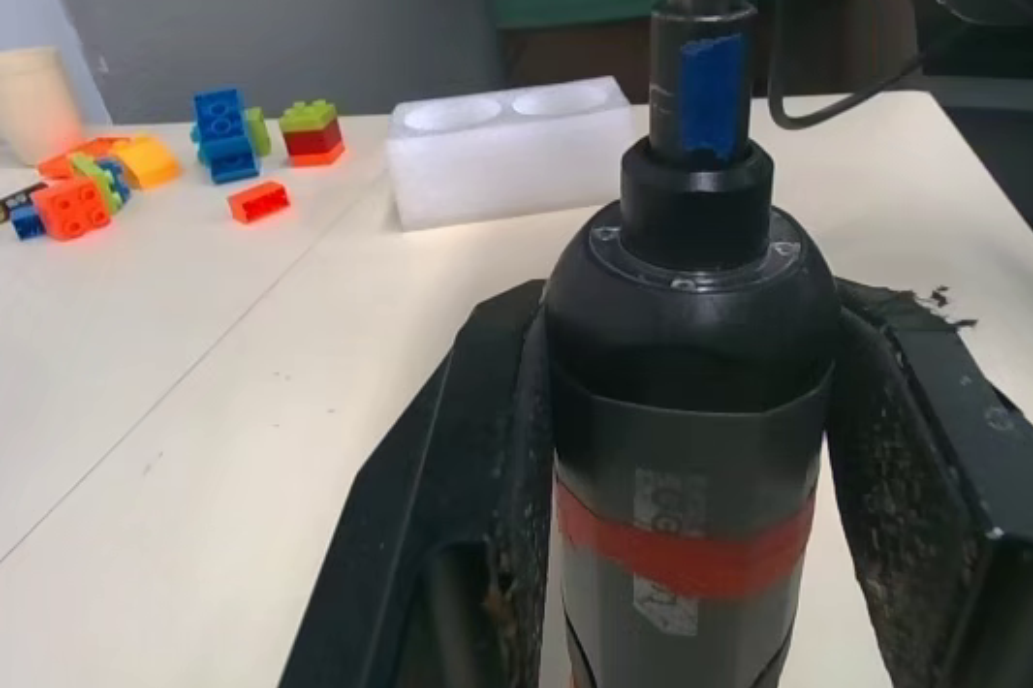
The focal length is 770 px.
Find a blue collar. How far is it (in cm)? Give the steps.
Pixel: (712, 92)
Endpoints: (708, 149), (714, 39)
Size in the image = sqrt((714 - 708)^2 + (149 - 39)^2) = 110 px
Actual size: about 1.0 cm
Distance from the camera = focal length * actual size / size in the image = 770 * 1.0 / 110 = 7.0 cm
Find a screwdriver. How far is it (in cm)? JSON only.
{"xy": [687, 404], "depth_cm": 7.2}
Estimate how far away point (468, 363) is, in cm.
7.4
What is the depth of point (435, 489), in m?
0.06
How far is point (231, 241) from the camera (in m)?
0.46
